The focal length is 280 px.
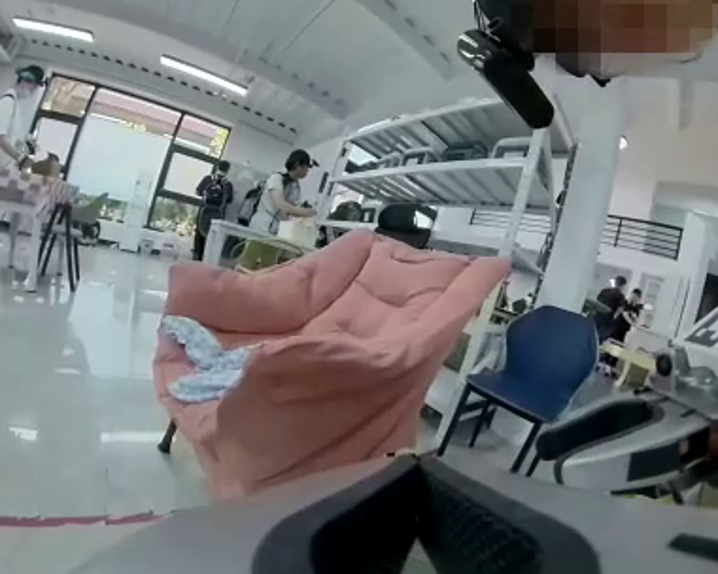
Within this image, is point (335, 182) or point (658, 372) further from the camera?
point (335, 182)

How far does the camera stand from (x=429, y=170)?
5.424 feet

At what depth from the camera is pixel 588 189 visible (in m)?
1.25

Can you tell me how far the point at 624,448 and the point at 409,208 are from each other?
5.020 feet

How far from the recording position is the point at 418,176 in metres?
1.86

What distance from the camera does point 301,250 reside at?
7.248ft

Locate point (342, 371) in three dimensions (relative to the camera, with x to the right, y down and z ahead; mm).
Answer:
(-23, 111, 369)

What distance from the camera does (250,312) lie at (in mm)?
776

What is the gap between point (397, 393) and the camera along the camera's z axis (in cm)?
45.6

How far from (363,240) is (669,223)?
7.65 metres

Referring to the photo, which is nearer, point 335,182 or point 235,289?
point 235,289

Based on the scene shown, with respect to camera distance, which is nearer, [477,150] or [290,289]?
[290,289]

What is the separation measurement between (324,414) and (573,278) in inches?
59.20

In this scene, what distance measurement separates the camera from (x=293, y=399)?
0.34 meters

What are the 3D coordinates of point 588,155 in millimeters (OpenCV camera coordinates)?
(1293, -815, 1264)

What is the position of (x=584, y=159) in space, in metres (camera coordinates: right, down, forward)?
(1.277, -0.794, 1.282)

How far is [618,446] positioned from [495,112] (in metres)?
1.86

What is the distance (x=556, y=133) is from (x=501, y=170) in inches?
20.71

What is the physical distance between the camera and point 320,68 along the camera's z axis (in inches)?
124.17

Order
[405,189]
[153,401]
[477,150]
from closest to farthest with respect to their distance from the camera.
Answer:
[153,401] → [477,150] → [405,189]

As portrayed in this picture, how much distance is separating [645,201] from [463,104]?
6656mm

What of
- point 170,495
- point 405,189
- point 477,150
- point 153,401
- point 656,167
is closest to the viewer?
point 170,495

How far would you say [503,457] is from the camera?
1.17 meters
